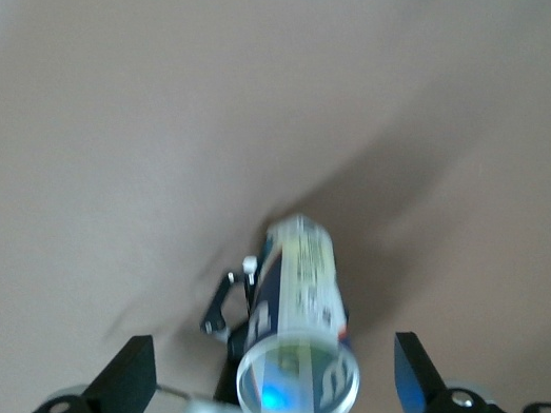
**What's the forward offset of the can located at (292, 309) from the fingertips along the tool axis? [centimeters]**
10

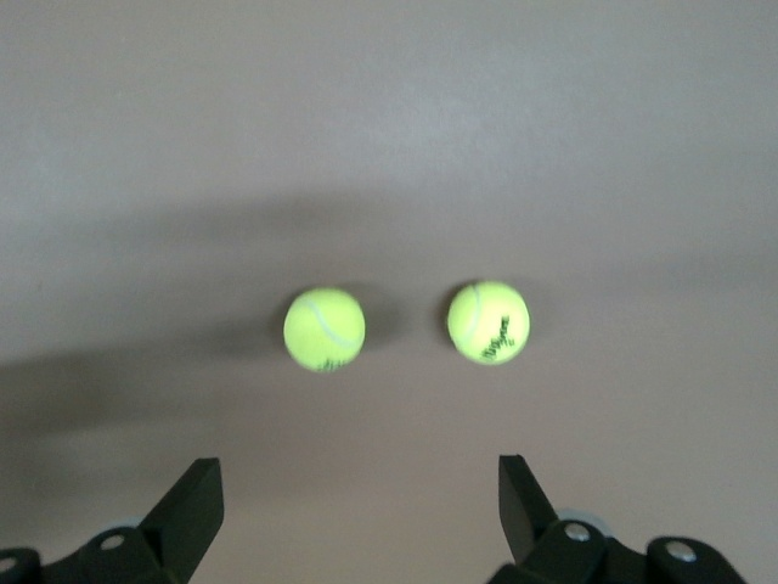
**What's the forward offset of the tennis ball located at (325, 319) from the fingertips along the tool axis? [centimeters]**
21

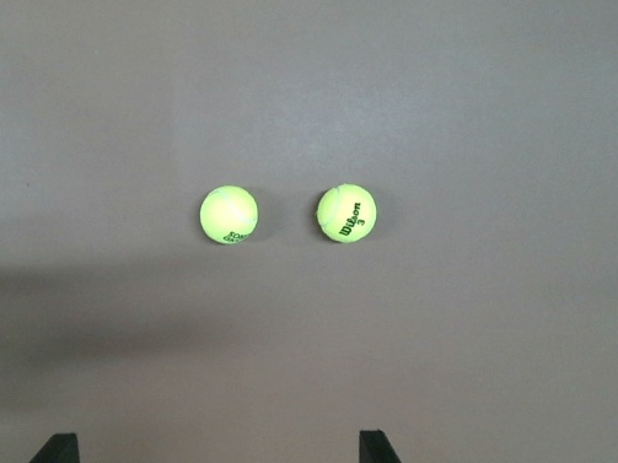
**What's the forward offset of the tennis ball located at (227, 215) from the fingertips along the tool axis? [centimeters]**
38

